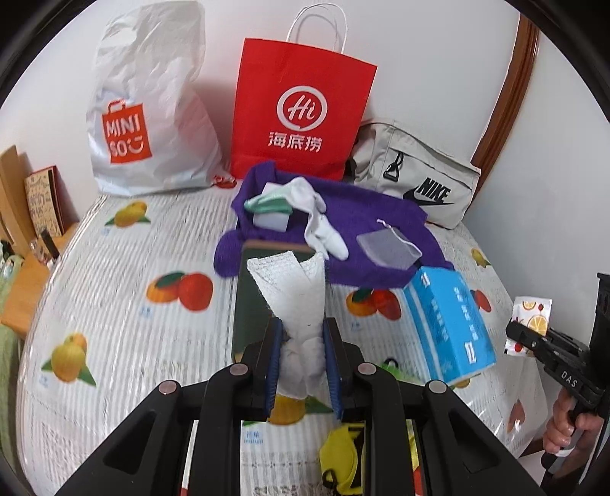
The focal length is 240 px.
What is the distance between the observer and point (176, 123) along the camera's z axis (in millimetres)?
244

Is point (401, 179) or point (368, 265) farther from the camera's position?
point (401, 179)

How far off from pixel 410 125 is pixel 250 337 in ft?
2.007

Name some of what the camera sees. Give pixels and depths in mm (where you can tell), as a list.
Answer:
- white Miniso bag [152,114]: 216 mm
- purple towel [366,217]: 420 mm
- red paper bag [301,110]: 333 mm
- small clear pouch [387,248]
- dark green tin box [248,309]: 186 mm
- yellow mesh bag [341,454]

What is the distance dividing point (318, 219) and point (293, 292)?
0.199m

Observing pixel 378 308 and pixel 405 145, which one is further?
pixel 405 145

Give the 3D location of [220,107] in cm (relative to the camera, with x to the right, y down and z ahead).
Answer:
(-16.9, -32.9, 38.8)

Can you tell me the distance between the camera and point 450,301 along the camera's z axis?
0.817ft

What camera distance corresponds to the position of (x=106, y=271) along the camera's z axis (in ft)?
0.750

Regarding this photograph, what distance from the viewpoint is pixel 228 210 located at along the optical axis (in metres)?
0.353

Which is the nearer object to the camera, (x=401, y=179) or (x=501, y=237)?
(x=401, y=179)

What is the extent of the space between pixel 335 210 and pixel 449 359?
0.305 meters

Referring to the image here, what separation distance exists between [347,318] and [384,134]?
35.9 centimetres

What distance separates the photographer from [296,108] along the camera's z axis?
32.8 centimetres

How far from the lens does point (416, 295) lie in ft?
0.952

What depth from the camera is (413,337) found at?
0.901ft

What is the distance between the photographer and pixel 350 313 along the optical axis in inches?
11.02

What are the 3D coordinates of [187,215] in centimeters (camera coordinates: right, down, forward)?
(-17.6, -7.7, 32.7)
